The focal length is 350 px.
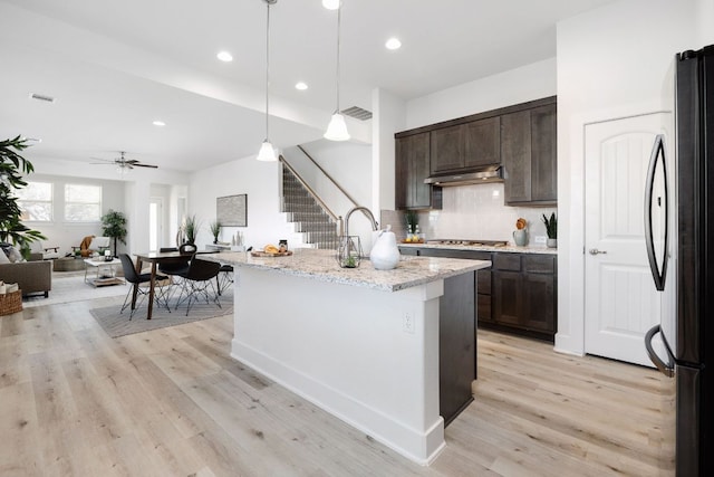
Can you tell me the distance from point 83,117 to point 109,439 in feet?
17.0

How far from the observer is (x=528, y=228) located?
419cm

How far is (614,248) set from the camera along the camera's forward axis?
296 cm

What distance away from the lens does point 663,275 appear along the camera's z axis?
53.2 inches

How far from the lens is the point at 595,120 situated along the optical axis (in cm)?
304

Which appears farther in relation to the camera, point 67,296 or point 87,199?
point 87,199

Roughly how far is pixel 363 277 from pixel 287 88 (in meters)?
4.07

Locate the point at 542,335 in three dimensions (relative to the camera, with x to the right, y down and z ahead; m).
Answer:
(1.84, 0.96, 3.49)

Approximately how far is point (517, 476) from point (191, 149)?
782 centimetres

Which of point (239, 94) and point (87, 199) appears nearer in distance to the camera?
point (239, 94)

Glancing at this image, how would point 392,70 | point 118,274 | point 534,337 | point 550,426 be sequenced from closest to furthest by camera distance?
point 550,426 < point 534,337 < point 392,70 < point 118,274

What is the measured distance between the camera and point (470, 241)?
4.57 meters

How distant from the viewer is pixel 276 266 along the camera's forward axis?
7.13ft

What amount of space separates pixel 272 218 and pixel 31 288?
3.98 m

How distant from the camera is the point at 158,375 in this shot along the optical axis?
8.95ft

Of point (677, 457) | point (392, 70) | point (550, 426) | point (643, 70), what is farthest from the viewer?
point (392, 70)

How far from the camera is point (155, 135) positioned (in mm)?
6344

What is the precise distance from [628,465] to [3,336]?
17.6ft

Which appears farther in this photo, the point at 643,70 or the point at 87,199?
the point at 87,199

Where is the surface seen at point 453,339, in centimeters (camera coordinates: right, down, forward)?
(59, 61, 216)

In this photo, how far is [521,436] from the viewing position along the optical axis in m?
1.94

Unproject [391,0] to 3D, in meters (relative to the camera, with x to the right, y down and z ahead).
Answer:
(0.29, -2.03, 3.01)

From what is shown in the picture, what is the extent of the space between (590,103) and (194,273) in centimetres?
482
